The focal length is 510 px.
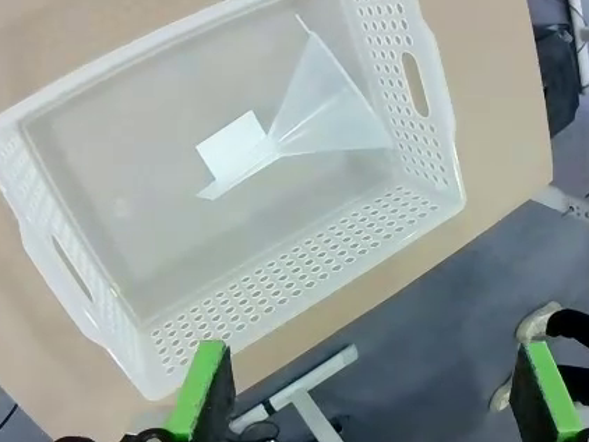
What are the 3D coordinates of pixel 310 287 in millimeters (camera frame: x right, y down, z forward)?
(11, 49, 368)

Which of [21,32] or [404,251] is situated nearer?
[21,32]

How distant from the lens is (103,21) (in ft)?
1.02

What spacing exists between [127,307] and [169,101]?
0.528ft

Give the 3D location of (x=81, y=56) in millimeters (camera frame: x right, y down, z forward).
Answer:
(-147, -110, 312)

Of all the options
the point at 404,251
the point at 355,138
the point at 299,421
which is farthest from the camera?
the point at 299,421

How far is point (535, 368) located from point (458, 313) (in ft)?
6.12

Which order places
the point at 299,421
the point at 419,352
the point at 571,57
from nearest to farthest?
the point at 571,57 < the point at 299,421 < the point at 419,352

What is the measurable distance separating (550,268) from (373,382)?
0.96 m

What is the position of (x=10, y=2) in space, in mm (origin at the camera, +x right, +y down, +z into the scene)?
(-194, -143, 279)

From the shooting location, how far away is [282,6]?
1.166ft

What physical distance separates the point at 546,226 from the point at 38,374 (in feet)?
6.58

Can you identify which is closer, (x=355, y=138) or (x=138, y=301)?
(x=138, y=301)

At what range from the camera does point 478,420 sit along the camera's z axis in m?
2.17

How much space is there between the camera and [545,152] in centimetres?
51.6

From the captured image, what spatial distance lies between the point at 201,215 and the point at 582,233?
2172mm

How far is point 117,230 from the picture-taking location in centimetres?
36.1

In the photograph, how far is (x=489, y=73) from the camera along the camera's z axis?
45.1cm

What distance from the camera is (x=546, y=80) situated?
110.1 centimetres

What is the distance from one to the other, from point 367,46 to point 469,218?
0.21 meters

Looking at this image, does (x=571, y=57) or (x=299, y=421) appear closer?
(x=571, y=57)

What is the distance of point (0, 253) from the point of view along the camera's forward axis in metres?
0.33

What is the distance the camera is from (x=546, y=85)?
1.10 meters
